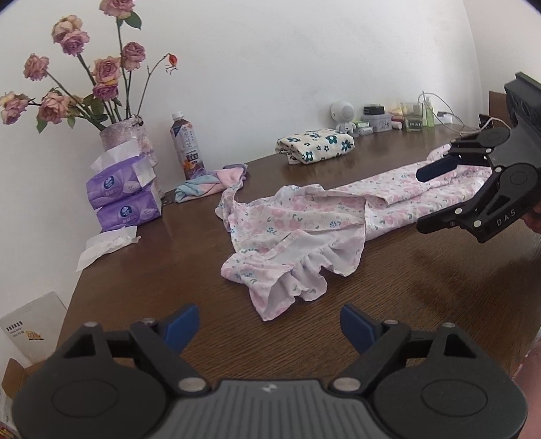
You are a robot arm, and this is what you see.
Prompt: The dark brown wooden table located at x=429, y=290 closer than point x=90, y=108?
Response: yes

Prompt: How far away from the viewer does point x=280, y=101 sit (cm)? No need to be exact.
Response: Approximately 80 centimeters.

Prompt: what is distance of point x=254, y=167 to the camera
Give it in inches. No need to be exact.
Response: Maybe 28 inches.

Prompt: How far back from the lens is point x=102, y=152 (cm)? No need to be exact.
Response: It's about 64 centimeters away.

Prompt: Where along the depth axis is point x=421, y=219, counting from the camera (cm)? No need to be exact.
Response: It's roughly 23 centimeters from the lens.

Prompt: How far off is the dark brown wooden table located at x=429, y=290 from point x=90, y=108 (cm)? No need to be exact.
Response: Just about 75 centimeters.

